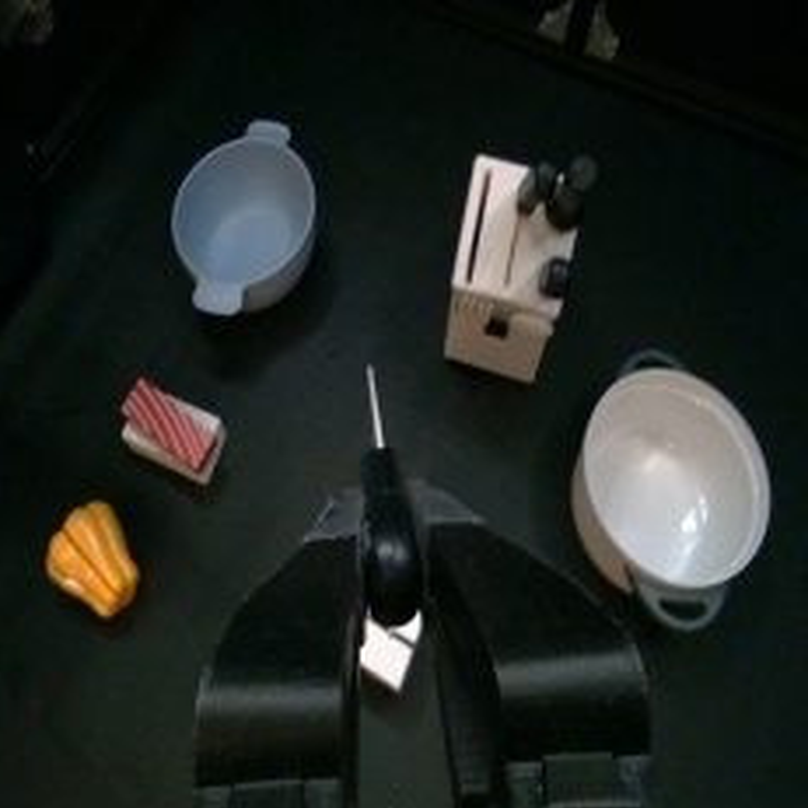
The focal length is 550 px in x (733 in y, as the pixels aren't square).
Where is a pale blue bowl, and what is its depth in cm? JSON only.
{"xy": [236, 218], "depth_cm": 51.6}
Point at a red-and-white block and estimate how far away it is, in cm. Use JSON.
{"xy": [173, 428], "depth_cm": 44.3}
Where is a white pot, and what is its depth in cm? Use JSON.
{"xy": [673, 484], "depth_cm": 41.5}
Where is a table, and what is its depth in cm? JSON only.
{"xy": [54, 334], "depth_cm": 52.6}
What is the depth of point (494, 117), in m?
0.56
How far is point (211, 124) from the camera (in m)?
0.60
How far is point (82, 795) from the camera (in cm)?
39.0
